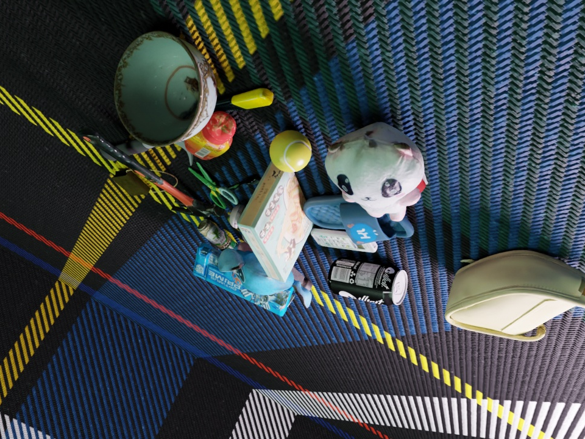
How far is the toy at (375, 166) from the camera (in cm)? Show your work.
Opposite edges: (339, 138), (415, 203)
Real size ≈ 14.3 cm
Apparent size = √((415 − 339)² + (203 − 138)²) = 100 px
Focal length ≈ 560 px
Distance from the camera = focal length × real size ÷ apparent size = 560 × 14.3 ÷ 100 = 80.1 cm
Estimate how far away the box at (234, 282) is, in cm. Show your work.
Opposite edges: (195, 254), (290, 304)
Real size ≈ 25.9 cm
Apparent size = √((290 − 195)² + (304 − 254)²) = 107 px
Distance from the camera = focal length × real size ÷ apparent size = 560 × 25.9 ÷ 107 = 135.6 cm
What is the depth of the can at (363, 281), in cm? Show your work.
Opposite edges: (328, 272), (407, 289)
Real size ≈ 16.4 cm
Apparent size = √((407 − 328)² + (289 − 272)²) = 81 px
Distance from the camera = focal length × real size ÷ apparent size = 560 × 16.4 ÷ 81 = 113.4 cm
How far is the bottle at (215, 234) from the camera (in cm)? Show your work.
Opposite edges: (201, 221), (233, 248)
Real size ≈ 9.9 cm
Apparent size = √((233 − 201)² + (248 − 221)²) = 42 px
Distance from the camera = focal length × real size ÷ apparent size = 560 × 9.9 ÷ 42 = 132.0 cm
